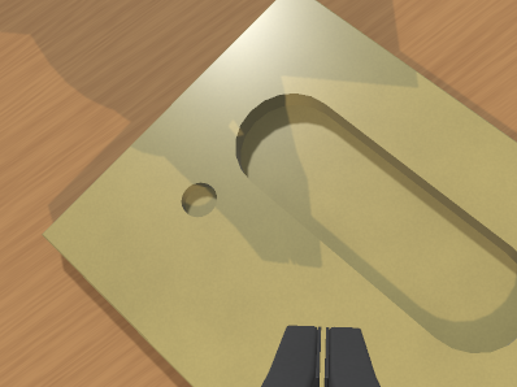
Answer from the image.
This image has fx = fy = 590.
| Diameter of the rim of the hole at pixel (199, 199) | 11mm |
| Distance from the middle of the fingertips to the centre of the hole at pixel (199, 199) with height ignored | 63mm |
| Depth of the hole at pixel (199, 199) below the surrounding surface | 4mm |
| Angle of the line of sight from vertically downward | 23 deg |
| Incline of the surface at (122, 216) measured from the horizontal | 0 deg |
